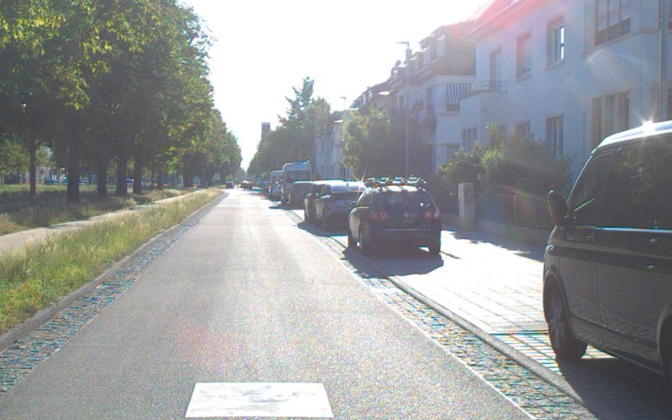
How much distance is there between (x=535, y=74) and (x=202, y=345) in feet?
91.4

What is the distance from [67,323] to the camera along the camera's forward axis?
39.1ft

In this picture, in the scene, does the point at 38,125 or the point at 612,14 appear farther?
the point at 38,125

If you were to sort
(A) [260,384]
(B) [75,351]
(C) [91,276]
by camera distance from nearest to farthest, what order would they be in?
(A) [260,384]
(B) [75,351]
(C) [91,276]

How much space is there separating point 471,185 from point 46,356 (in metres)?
23.0

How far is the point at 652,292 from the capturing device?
756 centimetres

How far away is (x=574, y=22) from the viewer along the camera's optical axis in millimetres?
31929

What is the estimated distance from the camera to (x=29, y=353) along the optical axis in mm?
9789

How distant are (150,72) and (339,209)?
20.4 m

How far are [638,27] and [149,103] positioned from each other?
104 ft

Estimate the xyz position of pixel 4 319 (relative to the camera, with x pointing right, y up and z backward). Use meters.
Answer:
(-3.52, -1.11, -10.80)

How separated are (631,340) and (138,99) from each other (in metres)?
48.1

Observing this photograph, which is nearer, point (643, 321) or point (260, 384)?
point (643, 321)

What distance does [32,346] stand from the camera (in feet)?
33.2

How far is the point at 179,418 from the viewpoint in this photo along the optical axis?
22.5 feet

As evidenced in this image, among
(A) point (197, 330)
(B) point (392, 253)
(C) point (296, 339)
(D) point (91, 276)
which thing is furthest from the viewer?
(B) point (392, 253)

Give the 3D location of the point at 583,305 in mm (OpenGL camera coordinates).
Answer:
(2104, -770, -8962)

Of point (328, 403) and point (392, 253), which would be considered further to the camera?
point (392, 253)

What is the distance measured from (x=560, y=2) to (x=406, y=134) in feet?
70.0

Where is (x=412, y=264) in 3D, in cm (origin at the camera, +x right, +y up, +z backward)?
(150, -101, -2045)

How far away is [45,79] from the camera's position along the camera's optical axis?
33.2 m

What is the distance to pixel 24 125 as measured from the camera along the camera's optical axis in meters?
37.9

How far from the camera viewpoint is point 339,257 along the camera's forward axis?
890 inches
